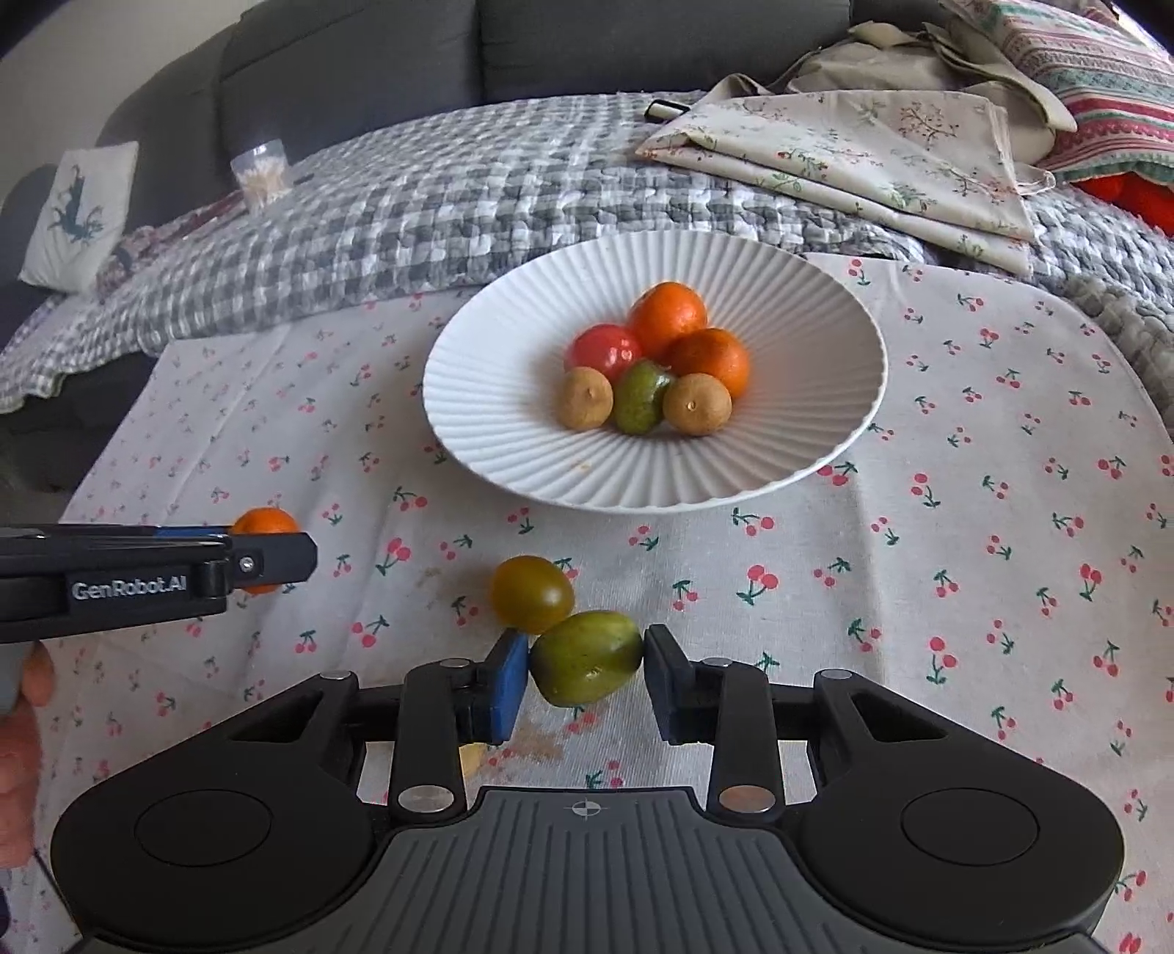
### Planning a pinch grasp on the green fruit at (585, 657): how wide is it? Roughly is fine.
3 cm.

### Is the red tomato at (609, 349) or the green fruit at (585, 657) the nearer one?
The green fruit.

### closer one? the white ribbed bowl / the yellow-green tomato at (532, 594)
The yellow-green tomato.

